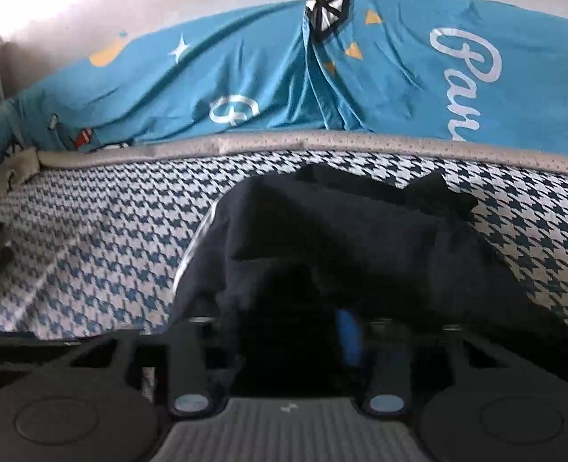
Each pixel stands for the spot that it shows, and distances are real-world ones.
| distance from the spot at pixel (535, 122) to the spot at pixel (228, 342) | 15.0 in |
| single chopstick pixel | can't see any single chopstick |
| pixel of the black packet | can't see any black packet |
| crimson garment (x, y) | crimson garment not visible |
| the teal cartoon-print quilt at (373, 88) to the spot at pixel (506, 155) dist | 6.4 in |
